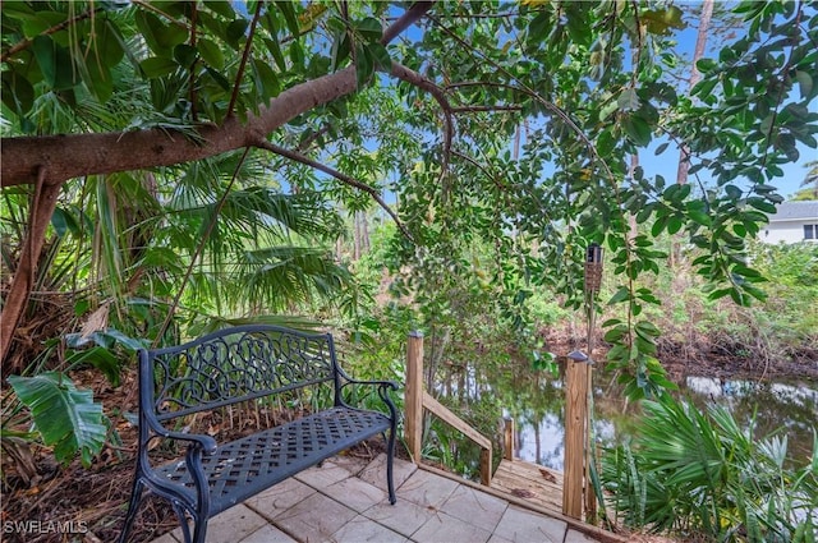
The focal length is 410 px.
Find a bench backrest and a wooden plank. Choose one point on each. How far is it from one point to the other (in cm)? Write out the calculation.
Bench backrest: pixel (231, 368), depth ~ 228.0 cm
Wooden plank: pixel (575, 437), depth ~ 228.5 cm
Difference in the image plane ~ 193.0 cm
Depth difference = 228.5 - 228.0 = 0.5 cm
Total distance = sqrt(difference in the image plane**2 + depth difference**2) = sqrt(193.0**2 + 0.5**2) = 193.0 cm
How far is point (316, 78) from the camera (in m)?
2.001
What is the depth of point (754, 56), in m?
1.423
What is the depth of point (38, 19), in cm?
110.8
